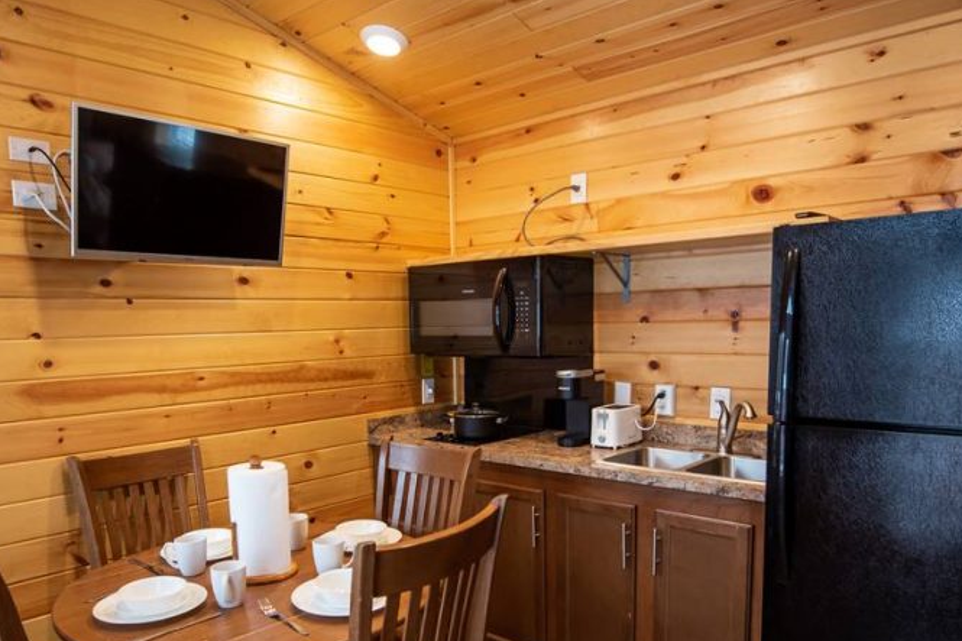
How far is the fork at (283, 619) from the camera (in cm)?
162.4
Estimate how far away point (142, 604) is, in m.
1.629
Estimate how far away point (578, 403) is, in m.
2.906
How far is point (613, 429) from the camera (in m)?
2.738
